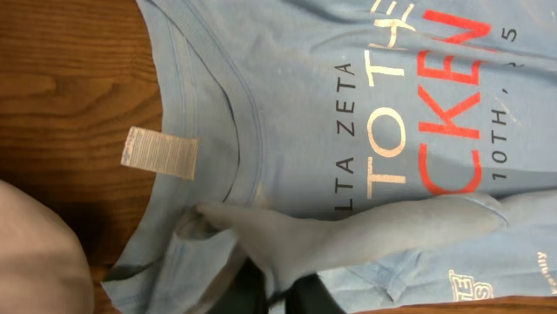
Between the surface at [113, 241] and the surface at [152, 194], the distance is 4 centimeters.
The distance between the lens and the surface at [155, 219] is 19 centimeters.
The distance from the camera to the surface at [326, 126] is 21 centimeters.
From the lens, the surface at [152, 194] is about 19 centimeters away.
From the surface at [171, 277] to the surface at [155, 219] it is 4 centimeters.
